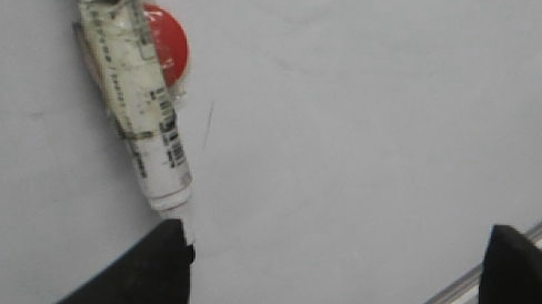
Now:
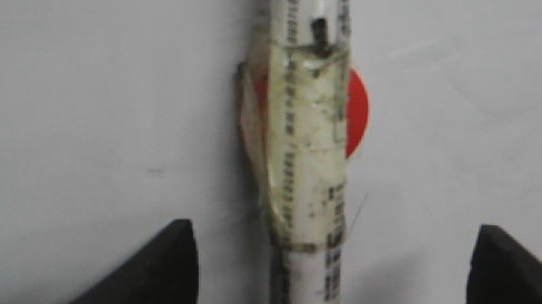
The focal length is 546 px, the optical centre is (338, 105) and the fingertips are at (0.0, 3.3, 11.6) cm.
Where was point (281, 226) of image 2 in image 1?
[125, 125]
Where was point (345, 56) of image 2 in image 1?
out of view
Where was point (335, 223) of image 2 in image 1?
[164, 115]
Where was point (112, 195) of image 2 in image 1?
[11, 138]
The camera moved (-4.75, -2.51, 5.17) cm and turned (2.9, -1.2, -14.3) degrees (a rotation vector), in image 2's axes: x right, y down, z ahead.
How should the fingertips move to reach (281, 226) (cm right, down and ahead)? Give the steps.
Same point in image 1: (125, 125)
Lens distortion: small
With the camera's turn undone = (125, 125) rotated by (-2.9, 1.2, 14.3) degrees = (136, 101)
Shift in x = 136 − 281 = -145 px
Pixels from centre = 136 − 338 = -202 px
Depth = (focal length × move right − pixels from centre × move ahead) / shift = (546 × (-4.75) − (-202) × 5.17) / (-145) = (-2593.5 − (-1044.34)) / (-145) = -1549.16 / (-145) = 10.7 cm
Right of the camera = (x − centre x) × depth / focal length = (281 − 338) × 10.7 / 546 = -1.1 cm
Down from the camera = (y − centre y) × depth / focal length = (226 − 105) × 10.7 / 546 = 2.4 cm
From the fingertips = (right, down, depth) − fingertips = (-1.1, 2.4, 10.7) − (0.0, 3.3, 11.6) = (-1.1, -0.9, -0.9) cm
Would closing now pinch that exact spot? maybe
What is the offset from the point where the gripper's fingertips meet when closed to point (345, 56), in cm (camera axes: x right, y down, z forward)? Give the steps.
Same point in image 1: out of view, so can't triangulate
Estimated depth ≈ 10.5 cm
Right of the camera = (x − centre x) × depth / focal length = (345 − 338) × 10.5 / 546 = 0.1 cm
Down from the camera = (y − centre y) × depth / focal length = (56 − 105) × 10.5 / 546 = -0.9 cm
From the fingertips = (right, down, depth) − fingertips = (0.1, -0.9, 10.5) − (0.0, 3.3, 11.6) = (0.1, -4.2, -1.1) cm
Would closing now pinch that exact spot? no
